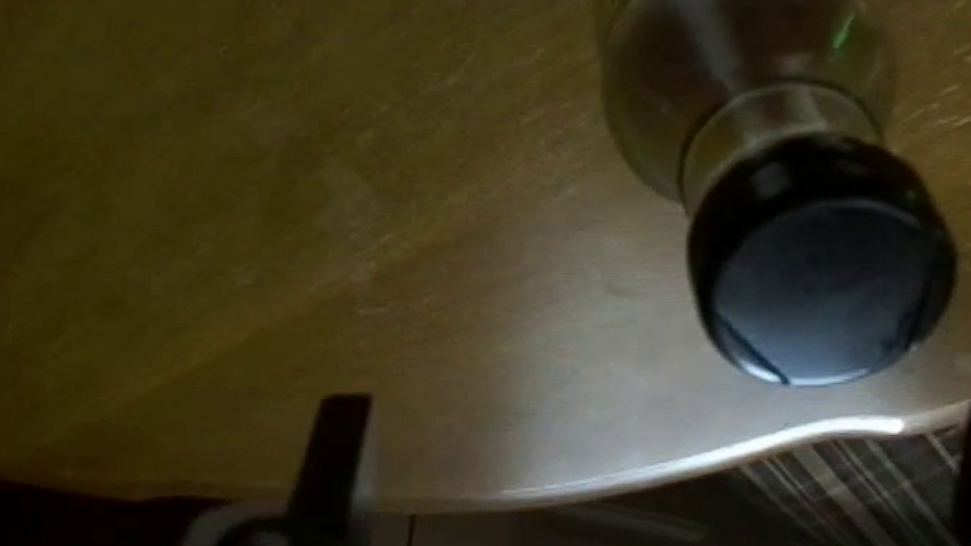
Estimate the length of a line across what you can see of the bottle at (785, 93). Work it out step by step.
Real span ≈ 5.7 cm
Opposite edges: (631, 167), (886, 46)
Span in pixels = √((886 - 631)² + (167 - 46)²) = 282 px
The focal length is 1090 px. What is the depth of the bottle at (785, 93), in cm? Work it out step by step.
Depth = focal length · real span / span in pixels = 1090 · 5.7 / 282 = 22.0 cm
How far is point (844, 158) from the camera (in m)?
0.17
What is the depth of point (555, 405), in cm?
45.0
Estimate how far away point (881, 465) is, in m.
0.83
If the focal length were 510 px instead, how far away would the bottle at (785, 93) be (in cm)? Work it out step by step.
Depth = focal length · real span / span in pixels = 510 · 5.7 / 282 = 10.3 cm
